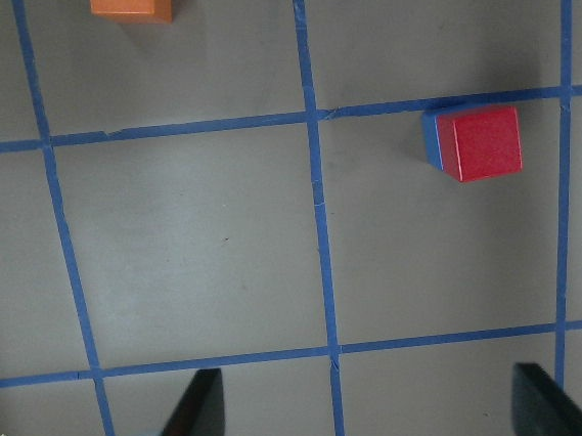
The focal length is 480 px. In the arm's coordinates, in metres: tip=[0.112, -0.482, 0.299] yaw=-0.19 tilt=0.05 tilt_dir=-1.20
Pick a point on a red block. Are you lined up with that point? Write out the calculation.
Red block: pixel (478, 137)
Where the gripper would land: (333, 215)
Error right in the picture: about 0.105 m
Error up in the picture: about 0.073 m
Picture right, in the arm's axes = (cos(yaw), sin(yaw)) = (cos(-0.19), sin(-0.19)) = (0.982, -0.189)
Picture up, in the arm's axes = (-sin(yaw), cos(yaw)) = (0.189, 0.982)
Move = error right * picture right + error up * picture up = 0.105 * (0.982, -0.189) + 0.073 * (0.189, 0.982) = (0.117, 0.052) m
New position = tip + move = (0.112, -0.482) + (0.117, 0.052) = (0.229, -0.430) m
Distance to move = sqrt(0.117^2 + 0.052^2) = 0.128 m
Lined up (within 0.02 m)? 0.128 >= 0.02, so no
